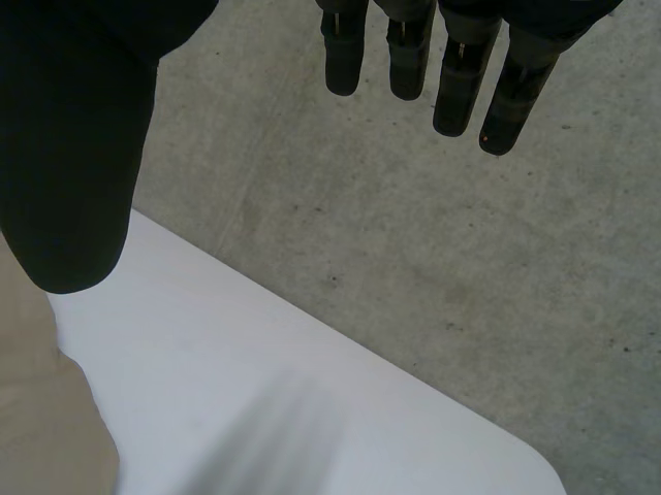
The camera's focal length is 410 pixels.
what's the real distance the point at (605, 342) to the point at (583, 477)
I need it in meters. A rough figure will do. ~0.23 m.
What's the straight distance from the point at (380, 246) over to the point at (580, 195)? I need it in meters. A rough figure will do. ~0.30 m.
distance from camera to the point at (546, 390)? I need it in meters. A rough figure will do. ~0.64 m.
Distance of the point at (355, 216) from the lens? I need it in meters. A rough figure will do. ~0.67 m.
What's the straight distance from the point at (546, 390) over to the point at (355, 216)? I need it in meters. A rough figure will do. ~0.41 m.
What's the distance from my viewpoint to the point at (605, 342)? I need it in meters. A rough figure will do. ~0.60 m.
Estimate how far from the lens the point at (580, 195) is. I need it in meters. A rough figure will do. ~0.58 m.
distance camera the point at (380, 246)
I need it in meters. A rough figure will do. ~0.66 m.
